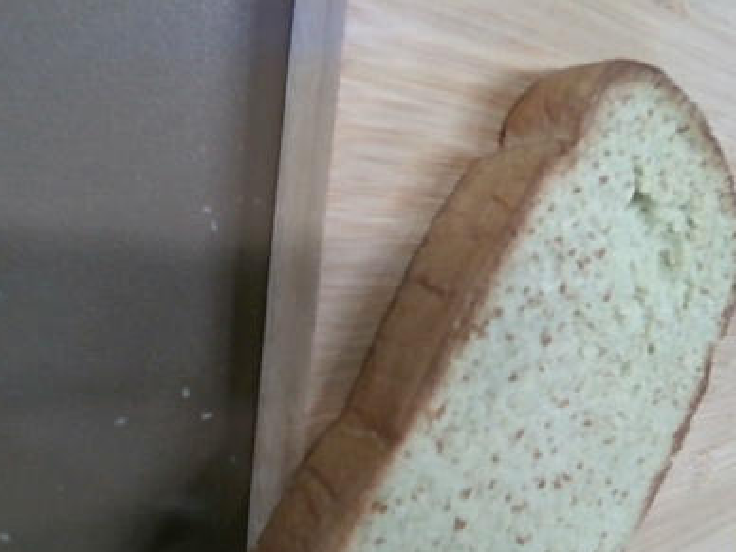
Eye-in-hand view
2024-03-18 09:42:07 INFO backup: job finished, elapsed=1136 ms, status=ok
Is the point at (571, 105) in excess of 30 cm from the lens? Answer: no
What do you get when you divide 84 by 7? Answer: Twelve
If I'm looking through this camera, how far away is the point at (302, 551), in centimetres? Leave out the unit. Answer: 13.3
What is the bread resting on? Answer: The bread is resting on a light wooden surface.
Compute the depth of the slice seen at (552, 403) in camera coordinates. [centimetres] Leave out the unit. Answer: 16.2
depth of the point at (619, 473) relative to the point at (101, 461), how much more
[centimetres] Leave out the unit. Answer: 5.6
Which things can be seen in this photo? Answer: A piece of speckled bread, a light wooden surface, and a dark flat panel with a few crumbs on it are in view.
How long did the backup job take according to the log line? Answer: The backup job took 1136 ms.
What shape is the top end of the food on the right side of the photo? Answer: Its top end is rounded.
